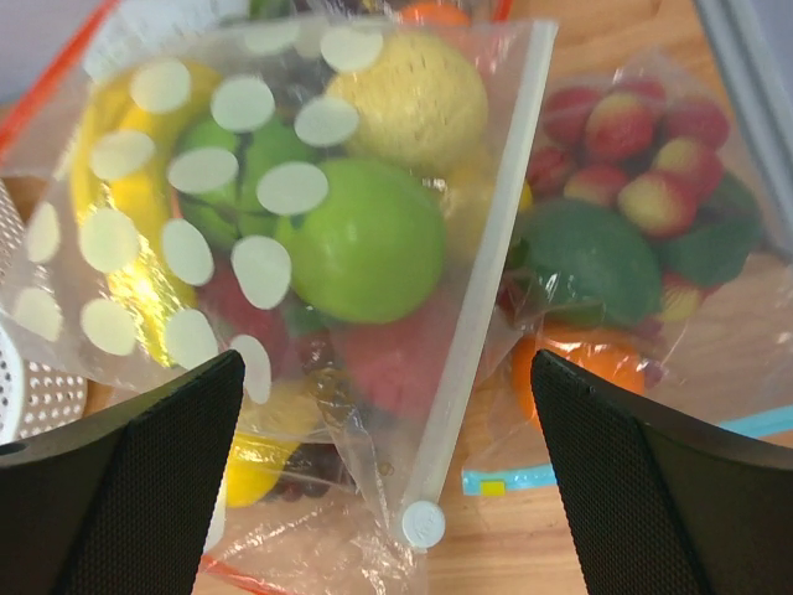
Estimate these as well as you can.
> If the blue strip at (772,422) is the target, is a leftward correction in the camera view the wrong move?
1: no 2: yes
2
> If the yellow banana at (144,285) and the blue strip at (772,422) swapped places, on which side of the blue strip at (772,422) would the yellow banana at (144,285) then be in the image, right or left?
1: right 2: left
1
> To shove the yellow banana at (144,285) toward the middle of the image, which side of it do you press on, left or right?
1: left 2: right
1
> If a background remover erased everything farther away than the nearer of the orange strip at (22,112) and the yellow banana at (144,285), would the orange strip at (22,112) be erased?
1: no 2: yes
2
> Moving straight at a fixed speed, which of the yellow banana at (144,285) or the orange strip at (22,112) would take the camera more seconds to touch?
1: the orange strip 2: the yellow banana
1
